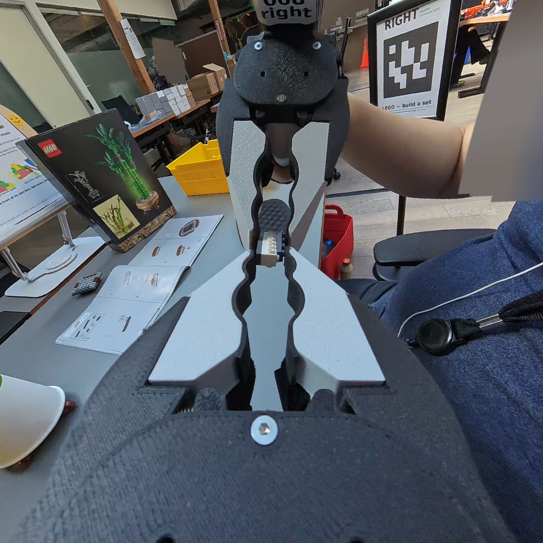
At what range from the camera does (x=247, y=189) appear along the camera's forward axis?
6.32 inches

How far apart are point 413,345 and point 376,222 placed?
1560mm

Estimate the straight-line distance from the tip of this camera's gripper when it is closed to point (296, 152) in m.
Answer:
0.071

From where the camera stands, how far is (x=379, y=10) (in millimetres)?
661

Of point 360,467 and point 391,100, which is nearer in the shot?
point 360,467

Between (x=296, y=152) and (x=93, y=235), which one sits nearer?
(x=296, y=152)

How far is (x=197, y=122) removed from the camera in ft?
12.250

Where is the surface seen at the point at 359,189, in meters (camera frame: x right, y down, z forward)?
(0.774, -0.722, 1.995)

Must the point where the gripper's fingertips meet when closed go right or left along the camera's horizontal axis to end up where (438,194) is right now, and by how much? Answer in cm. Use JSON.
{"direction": "right", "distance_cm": 25.2}

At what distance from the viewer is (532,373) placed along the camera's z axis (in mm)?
156

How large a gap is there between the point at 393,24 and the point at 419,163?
2.285 ft

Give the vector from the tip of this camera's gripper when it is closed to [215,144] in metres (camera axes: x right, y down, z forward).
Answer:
(-0.197, -0.430, 0.645)

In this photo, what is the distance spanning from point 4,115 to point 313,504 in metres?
0.830

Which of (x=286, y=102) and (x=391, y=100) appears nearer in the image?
(x=286, y=102)

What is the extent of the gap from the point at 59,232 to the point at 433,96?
3886 millimetres

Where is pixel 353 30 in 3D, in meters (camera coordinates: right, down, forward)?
(1.756, -5.142, 4.870)

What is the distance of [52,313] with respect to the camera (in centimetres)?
46.2

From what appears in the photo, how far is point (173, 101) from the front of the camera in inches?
113.75

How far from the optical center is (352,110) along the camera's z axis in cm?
25.7

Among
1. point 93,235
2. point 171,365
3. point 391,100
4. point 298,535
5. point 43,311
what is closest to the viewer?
point 298,535

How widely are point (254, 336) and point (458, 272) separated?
0.251 m

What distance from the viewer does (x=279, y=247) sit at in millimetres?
150

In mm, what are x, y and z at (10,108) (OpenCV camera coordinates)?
(-3856, -2409, 3360)

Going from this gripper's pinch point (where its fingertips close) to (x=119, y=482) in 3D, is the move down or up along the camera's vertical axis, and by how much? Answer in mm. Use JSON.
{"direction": "down", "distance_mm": 54}

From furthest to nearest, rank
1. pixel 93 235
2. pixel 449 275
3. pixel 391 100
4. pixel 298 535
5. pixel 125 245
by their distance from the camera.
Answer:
pixel 391 100 > pixel 93 235 > pixel 125 245 > pixel 449 275 > pixel 298 535

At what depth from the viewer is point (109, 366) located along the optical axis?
13.33 inches

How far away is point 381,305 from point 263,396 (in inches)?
8.48
